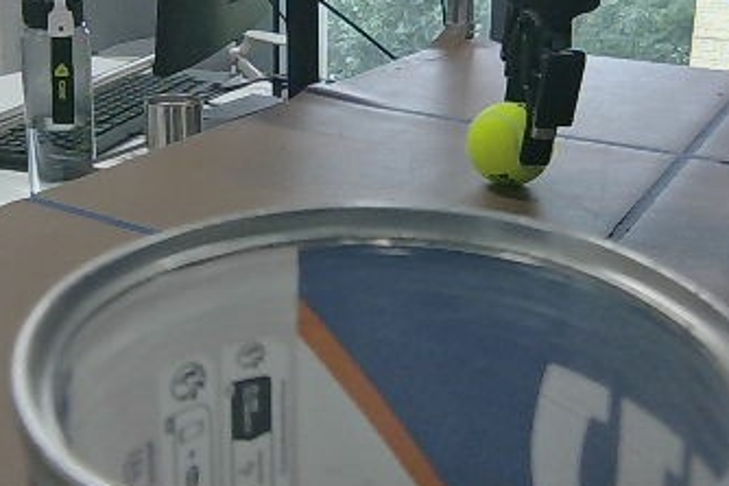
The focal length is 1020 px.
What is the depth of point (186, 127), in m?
0.98
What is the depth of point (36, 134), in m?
1.02
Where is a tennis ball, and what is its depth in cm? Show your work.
Pixel: (494, 134)
Endpoints: (488, 108), (515, 186)
Size in pixels = sqrt((515 - 488)^2 + (186 - 108)^2) = 83 px
Actual size ≈ 6.4 cm
Distance from the camera = focal length * actual size / size in pixels = 1020 * 6.4 / 83 = 78.7 cm
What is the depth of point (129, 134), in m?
1.25
